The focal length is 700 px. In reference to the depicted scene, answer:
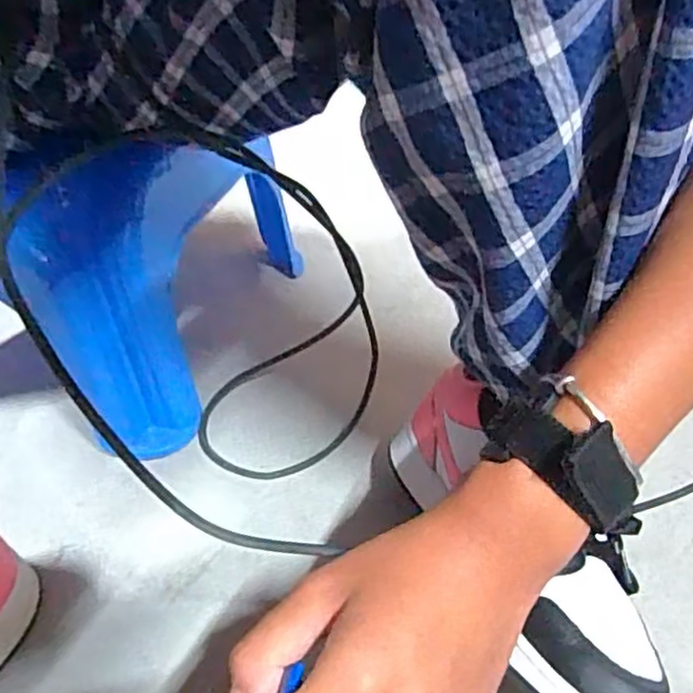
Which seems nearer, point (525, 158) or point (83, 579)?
point (525, 158)

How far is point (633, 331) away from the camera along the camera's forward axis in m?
0.25

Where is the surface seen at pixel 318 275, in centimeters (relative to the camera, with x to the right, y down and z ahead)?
(-1.8, -6.1, 73.5)

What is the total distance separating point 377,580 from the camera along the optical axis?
234 millimetres

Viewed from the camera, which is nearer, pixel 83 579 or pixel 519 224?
pixel 519 224

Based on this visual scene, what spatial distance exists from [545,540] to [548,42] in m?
0.16

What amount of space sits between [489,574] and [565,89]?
160mm

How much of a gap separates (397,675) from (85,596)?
293 mm

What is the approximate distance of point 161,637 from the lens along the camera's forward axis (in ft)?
1.34

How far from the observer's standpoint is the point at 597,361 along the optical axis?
9.71 inches

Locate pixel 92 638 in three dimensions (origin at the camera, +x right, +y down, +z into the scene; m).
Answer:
(-0.144, 0.174, 0.414)

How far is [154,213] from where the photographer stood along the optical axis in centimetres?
50.4

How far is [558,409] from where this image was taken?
246 mm

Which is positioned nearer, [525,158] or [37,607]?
[525,158]

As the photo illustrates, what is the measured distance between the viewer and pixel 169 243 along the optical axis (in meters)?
0.52

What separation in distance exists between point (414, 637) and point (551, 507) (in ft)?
0.22

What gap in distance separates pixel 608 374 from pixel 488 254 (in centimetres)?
6.6

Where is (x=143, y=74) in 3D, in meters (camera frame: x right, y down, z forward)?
(-0.094, -0.129, 0.409)

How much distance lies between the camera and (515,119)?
231 mm

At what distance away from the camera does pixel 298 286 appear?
0.73m

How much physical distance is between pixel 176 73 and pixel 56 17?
64mm
